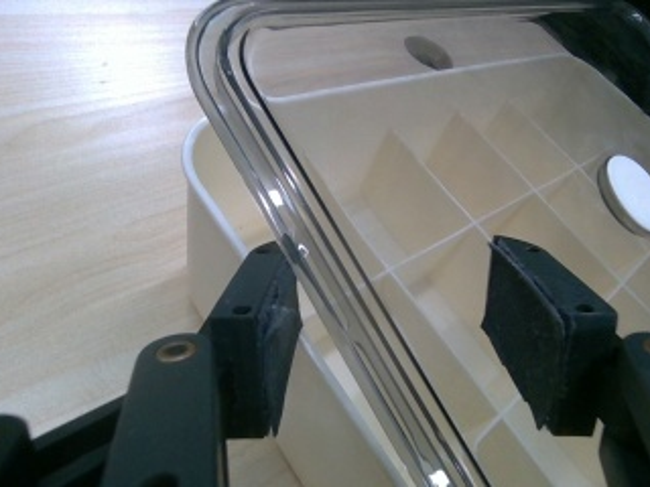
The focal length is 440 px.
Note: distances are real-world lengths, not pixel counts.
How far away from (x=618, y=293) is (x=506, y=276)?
0.16 m

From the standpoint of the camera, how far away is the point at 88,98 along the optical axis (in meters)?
0.23

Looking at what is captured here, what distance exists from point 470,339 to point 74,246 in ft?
0.60

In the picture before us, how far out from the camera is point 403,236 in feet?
0.76

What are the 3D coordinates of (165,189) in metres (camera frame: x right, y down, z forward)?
(-0.076, -0.026, 0.217)

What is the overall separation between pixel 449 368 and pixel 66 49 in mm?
256

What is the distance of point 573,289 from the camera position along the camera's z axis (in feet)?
0.24

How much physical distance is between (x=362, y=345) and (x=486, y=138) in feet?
0.63

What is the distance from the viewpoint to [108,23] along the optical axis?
0.889ft

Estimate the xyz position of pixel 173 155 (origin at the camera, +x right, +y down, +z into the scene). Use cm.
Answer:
(-7.7, -4.5, 23.0)

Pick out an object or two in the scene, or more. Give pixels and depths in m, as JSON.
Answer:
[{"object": "white divided box", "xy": [226, 252], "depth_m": 0.114}]

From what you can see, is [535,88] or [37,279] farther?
[535,88]

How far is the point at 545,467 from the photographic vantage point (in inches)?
5.66

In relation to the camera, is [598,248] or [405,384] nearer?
[405,384]

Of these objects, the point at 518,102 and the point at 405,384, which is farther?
the point at 518,102

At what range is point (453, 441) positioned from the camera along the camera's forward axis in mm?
80

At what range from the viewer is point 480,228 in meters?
0.20

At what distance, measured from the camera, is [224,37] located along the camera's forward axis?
0.11m
